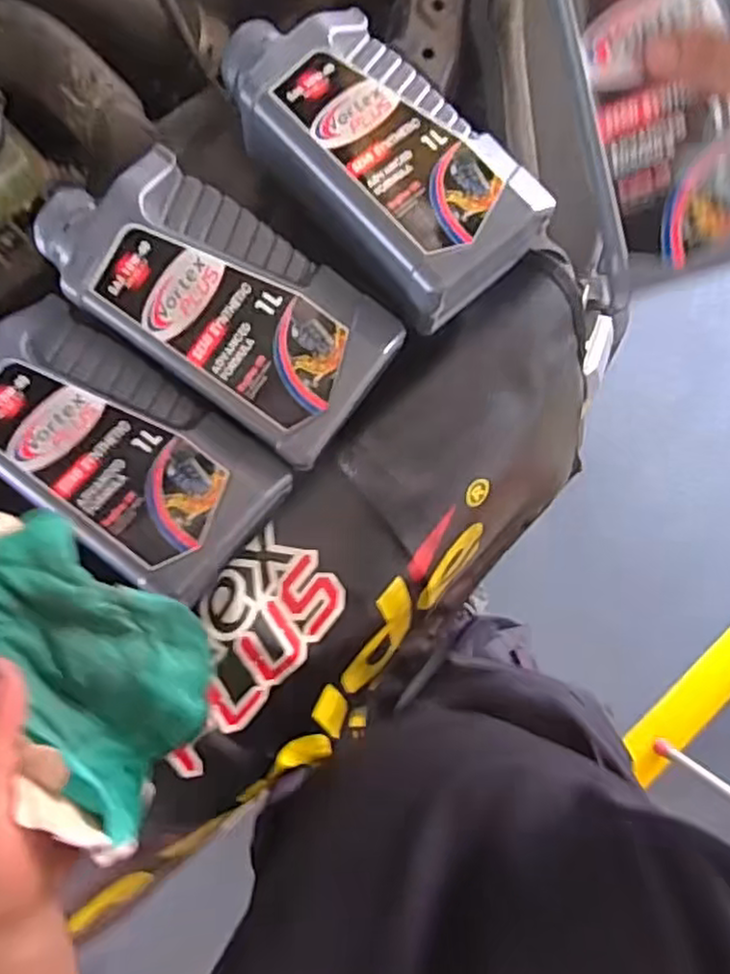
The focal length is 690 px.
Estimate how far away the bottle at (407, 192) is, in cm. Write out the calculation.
Endpoints: (247, 22), (494, 283)
True size ≈ 23.7 cm
Apparent size = √((494 − 247)² + (283 − 22)²) = 359 px
Depth = focal length × true size / apparent size = 690 × 23.7 / 359 = 45.6 cm
